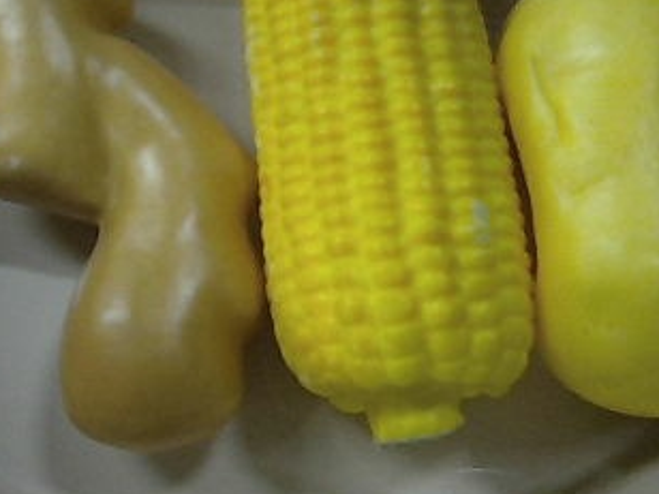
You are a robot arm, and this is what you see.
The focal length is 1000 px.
what is distance of the spot at pixel [249, 296] to the camera

0.188 m

Kindly provide the distance between the spot at pixel [640, 84] and the spot at pixel [424, 304].

0.056 m

Estimate the distance from the camera to the spot at pixel [424, 304].

0.173 m

What's the range from the camera to the spot at pixel [640, 84]?

0.182 m

Depth of the spot at pixel [341, 125] from the viewer?

0.183 m

In the actual world, the spot at pixel [249, 296] is how far from the spot at pixel [424, 240]?

0.036 m

